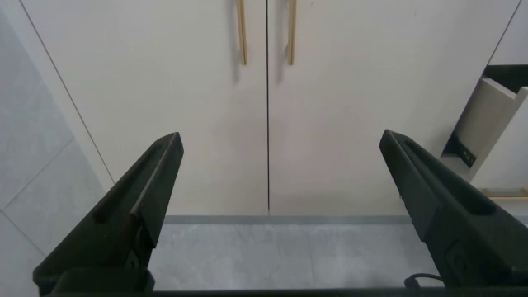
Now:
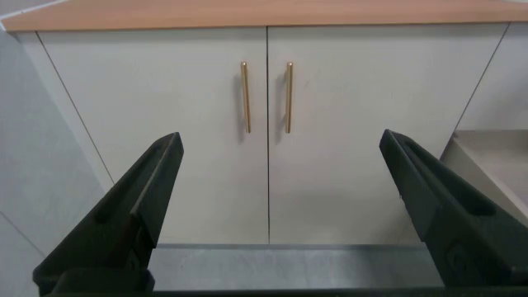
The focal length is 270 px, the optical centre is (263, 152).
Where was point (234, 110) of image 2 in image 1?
[228, 40]
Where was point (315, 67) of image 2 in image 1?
out of view
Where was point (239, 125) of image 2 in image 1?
[234, 60]
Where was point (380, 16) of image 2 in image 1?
out of view
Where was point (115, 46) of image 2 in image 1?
out of view
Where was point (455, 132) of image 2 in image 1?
[485, 72]
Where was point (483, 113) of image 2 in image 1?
[521, 42]
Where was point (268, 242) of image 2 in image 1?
[268, 213]
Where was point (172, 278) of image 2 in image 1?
[162, 255]
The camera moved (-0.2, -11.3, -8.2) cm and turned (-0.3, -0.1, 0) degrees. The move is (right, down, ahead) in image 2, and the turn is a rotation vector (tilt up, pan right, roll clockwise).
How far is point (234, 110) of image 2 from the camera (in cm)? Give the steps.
In image 1: (228, 40)
Lens distortion: small
Without the rotation = (228, 40) rotated by (0.3, 0.1, 0) degrees = (228, 38)
Disparity in y = 38 - 110 = -72 px
Pixels from centre = 38 - 152 = -114 px
Depth = (focal length × move down - pixels from centre × move ahead) / disparity = (270 × (-11.3) - (-114) × (-8.2)) / (-72) = (-3051 - 934.8) / (-72) = -3985.8 / (-72) = 55.4 cm
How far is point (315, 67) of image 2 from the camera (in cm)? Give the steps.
In image 1: out of view, so can't triangulate
Depth by eye ≈ 48.5 cm
